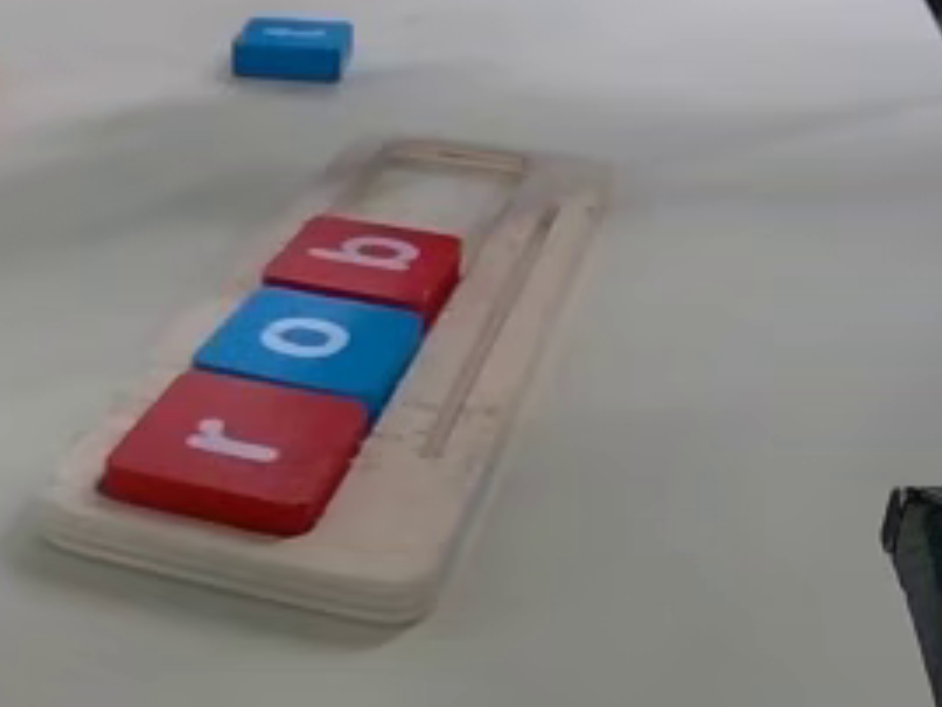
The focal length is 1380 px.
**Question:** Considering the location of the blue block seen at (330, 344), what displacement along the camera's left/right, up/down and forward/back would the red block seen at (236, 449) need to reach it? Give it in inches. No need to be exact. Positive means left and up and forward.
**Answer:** (-1, +1, +1)

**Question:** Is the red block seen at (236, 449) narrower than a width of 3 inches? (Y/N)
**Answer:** Y

